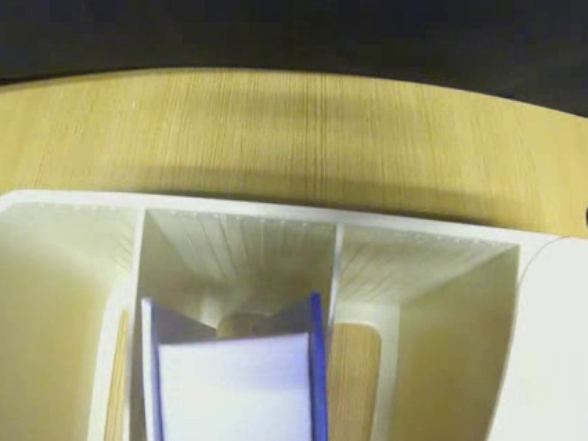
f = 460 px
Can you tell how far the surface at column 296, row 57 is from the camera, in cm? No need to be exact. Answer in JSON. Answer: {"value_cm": 36}
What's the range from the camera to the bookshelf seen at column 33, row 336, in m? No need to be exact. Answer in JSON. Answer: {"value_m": 0.22}
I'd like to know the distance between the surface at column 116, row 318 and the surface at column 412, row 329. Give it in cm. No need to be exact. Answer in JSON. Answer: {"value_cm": 22}
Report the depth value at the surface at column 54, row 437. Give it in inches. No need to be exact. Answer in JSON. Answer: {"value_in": 9}
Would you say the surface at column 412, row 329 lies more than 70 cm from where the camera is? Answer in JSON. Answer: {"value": false}
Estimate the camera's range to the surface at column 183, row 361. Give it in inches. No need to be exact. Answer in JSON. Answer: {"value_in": 4}
